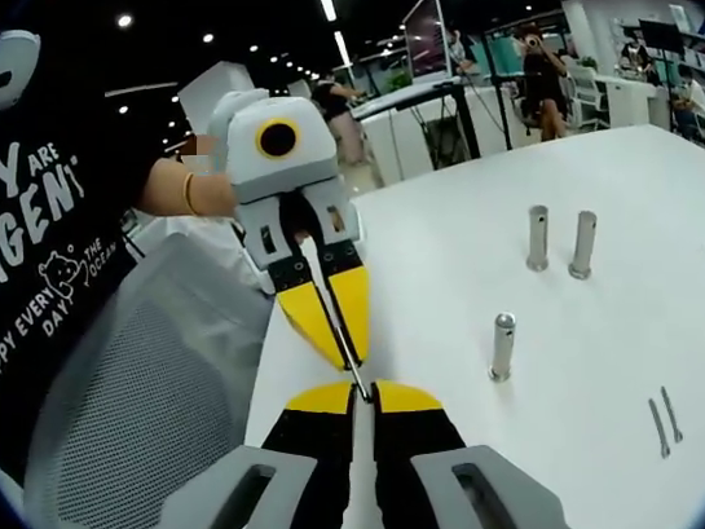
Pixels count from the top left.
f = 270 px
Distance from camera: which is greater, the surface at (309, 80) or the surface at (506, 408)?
the surface at (309, 80)
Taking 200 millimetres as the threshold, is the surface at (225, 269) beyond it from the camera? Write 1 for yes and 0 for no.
1
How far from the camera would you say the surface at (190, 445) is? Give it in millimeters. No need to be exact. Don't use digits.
one hundred seventy-six millimetres
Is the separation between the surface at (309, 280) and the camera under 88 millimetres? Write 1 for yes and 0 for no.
0
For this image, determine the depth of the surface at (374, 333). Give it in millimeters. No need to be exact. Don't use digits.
two hundred fifty-nine millimetres
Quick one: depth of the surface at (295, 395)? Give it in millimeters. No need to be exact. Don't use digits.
two hundred twenty-eight millimetres
